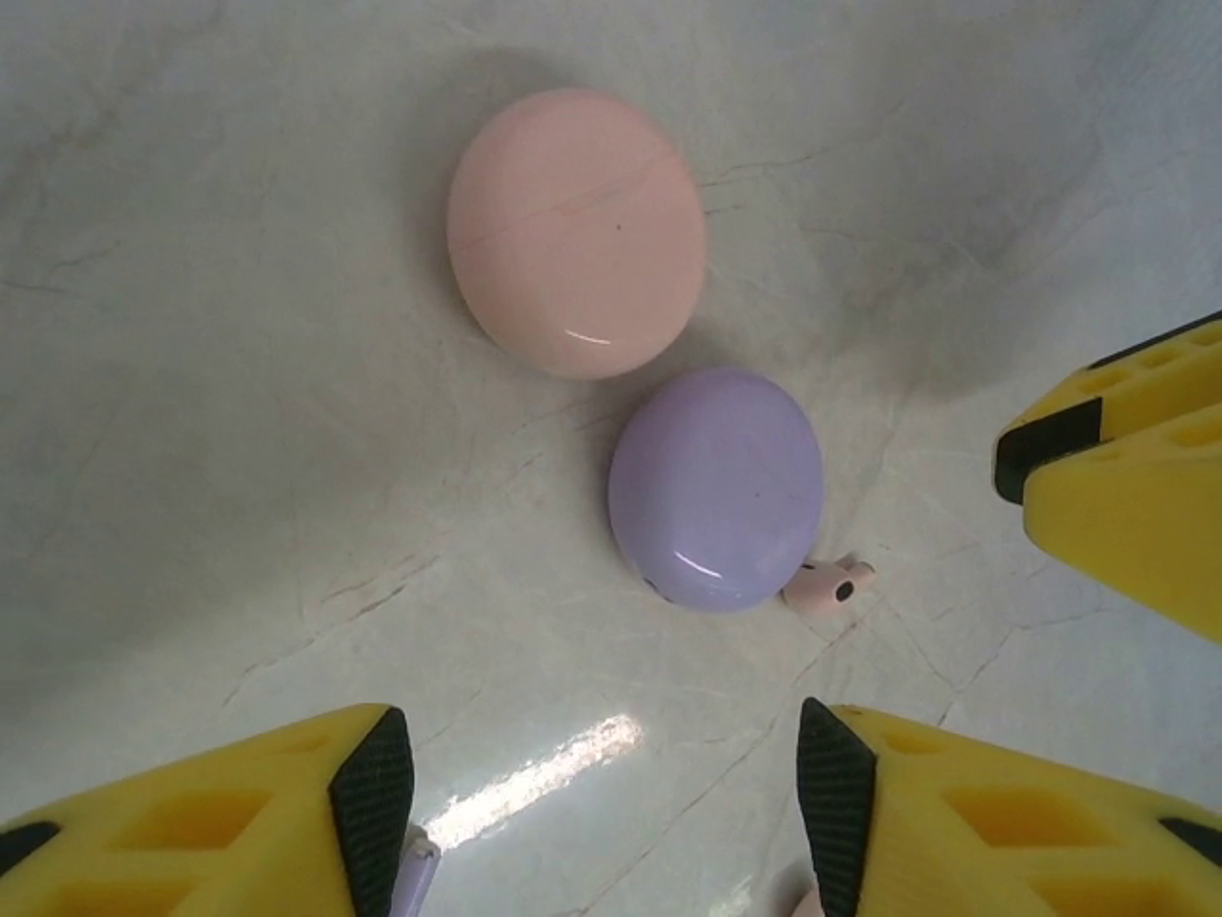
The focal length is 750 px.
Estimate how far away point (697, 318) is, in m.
0.16
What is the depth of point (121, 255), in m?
0.10
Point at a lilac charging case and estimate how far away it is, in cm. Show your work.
Location: (715, 488)
Endpoints: (715, 369), (715, 610)
Apparent span = 610 - 369 = 241 px
True span ≈ 4.7 cm
Depth = focal length × true span / apparent span = 750 × 4.7 / 241 = 14.6 cm
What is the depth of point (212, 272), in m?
0.11
